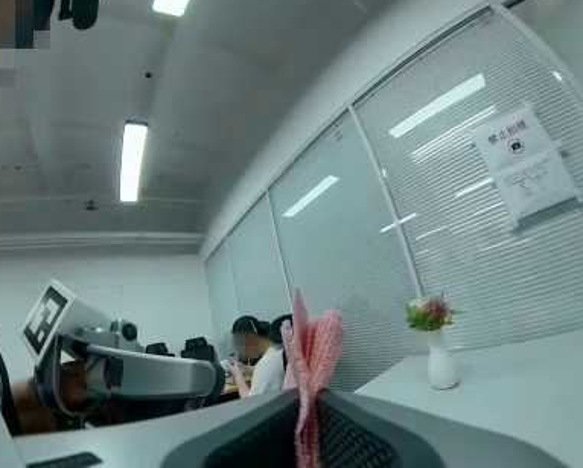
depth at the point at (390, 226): 133.5 centimetres.
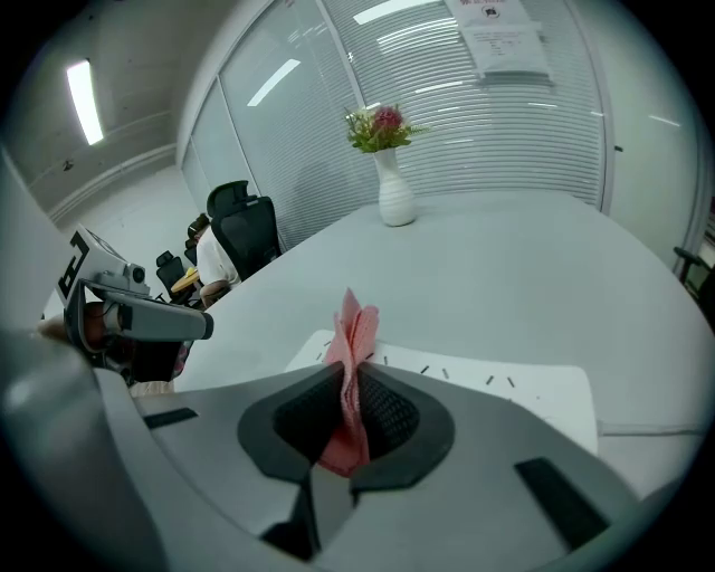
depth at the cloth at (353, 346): 10.1 centimetres.
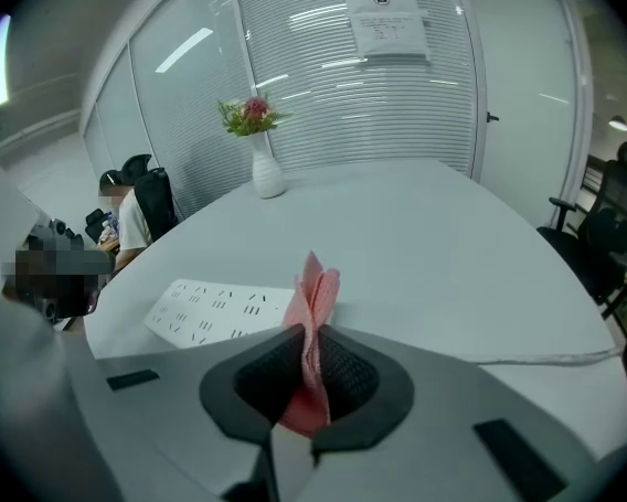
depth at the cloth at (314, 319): 10.0 centimetres.
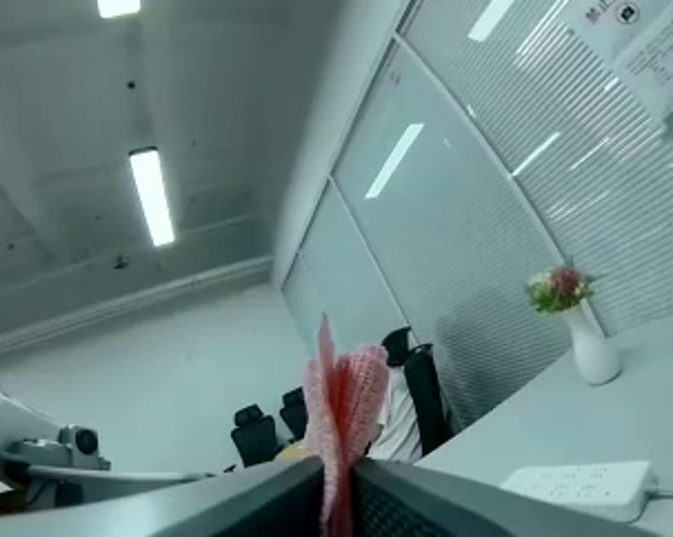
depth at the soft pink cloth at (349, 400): 10.1 centimetres.
